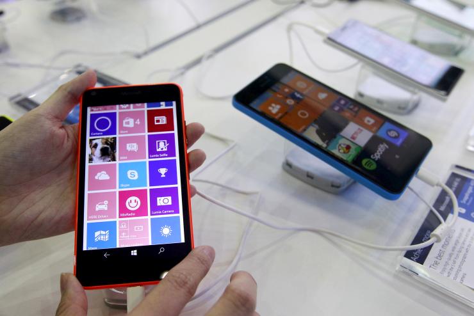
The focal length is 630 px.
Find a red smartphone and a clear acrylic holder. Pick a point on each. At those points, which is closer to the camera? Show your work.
Red smartphone: at (132, 185), depth: about 41.0 cm
Clear acrylic holder: at (313, 170), depth: about 46.2 cm
Comparison: 41.0 < 46.2
Answer: red smartphone
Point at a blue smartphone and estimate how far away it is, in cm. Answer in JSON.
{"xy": [336, 129], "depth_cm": 45.3}
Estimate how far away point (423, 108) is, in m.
0.545
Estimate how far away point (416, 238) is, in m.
0.425
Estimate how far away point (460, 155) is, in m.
0.494
